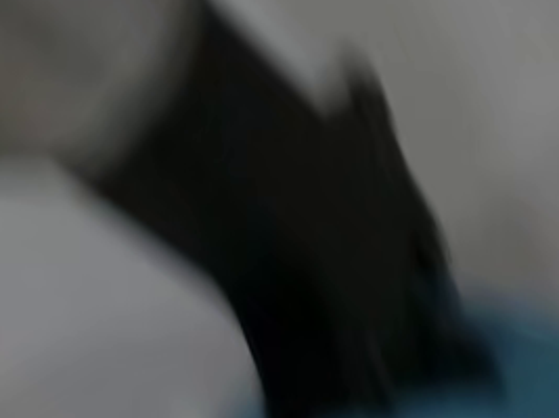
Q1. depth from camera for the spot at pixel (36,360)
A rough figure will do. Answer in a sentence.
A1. In camera coordinates, the spot at pixel (36,360) has a depth of 0.48 meters.

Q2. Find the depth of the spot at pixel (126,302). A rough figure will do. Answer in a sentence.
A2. As far as I can tell, the spot at pixel (126,302) is 0.48 meters from the camera.

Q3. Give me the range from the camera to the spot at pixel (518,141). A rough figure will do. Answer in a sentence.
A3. Measured from the camera, the spot at pixel (518,141) is 0.42 meters away.

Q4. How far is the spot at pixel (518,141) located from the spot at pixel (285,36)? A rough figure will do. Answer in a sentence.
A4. The spot at pixel (518,141) and the spot at pixel (285,36) are 0.10 meters apart.

